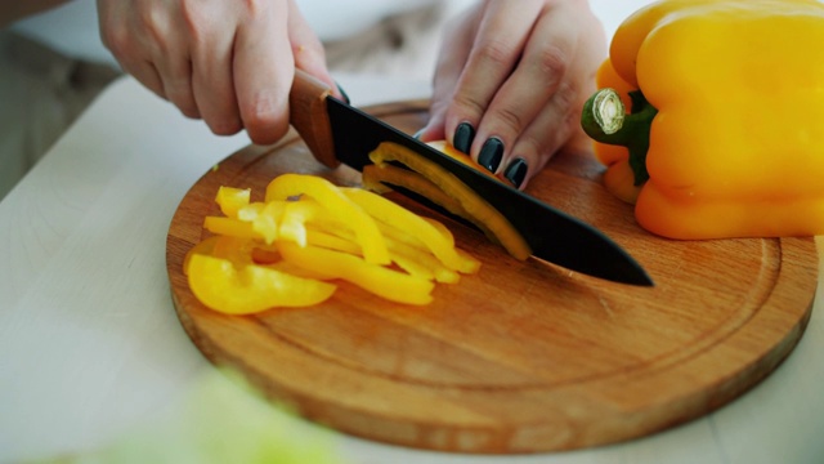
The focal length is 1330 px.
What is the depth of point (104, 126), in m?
0.78
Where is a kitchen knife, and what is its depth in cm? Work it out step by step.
Position in the image: (522, 209)
Endpoints: (290, 98), (650, 281)
Apparent span = sqrt((650 - 290)^2 + (281 - 98)^2) = 404 px
Actual span: about 18.6 cm
Distance = focal length * actual span / apparent span = 1330 * 18.6 / 404 = 61.2 cm
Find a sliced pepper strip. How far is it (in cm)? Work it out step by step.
Position in the image: (458, 195)
Endpoints: (384, 142), (531, 250)
Apparent span = sqrt((531 - 384)^2 + (250 - 142)^2) = 182 px
Actual span: about 8.5 cm
Distance = focal length * actual span / apparent span = 1330 * 8.5 / 182 = 62.1 cm
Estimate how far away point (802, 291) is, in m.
0.60
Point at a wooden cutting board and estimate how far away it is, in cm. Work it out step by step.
Position in the image: (511, 329)
Endpoints: (182, 319), (800, 334)
Apparent span = sqrt((800 - 182)^2 + (334 - 319)^2) = 618 px
Actual span: about 26.3 cm
Distance = focal length * actual span / apparent span = 1330 * 26.3 / 618 = 56.6 cm
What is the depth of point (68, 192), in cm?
70.7
